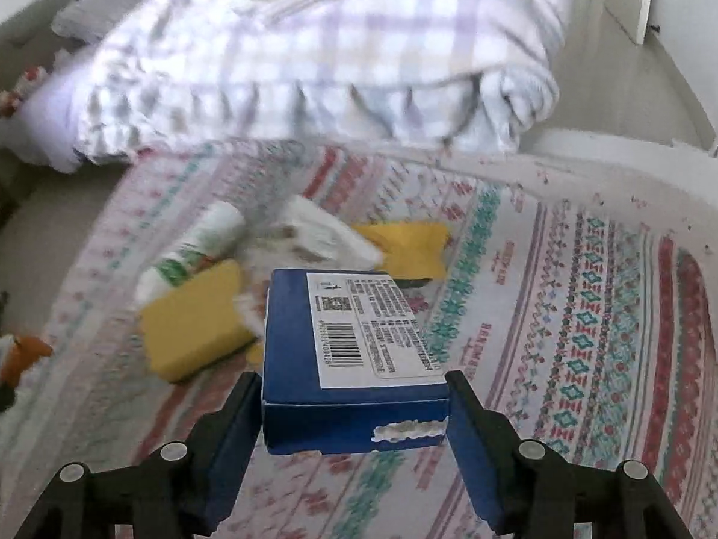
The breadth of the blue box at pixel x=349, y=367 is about 0.052 meters.
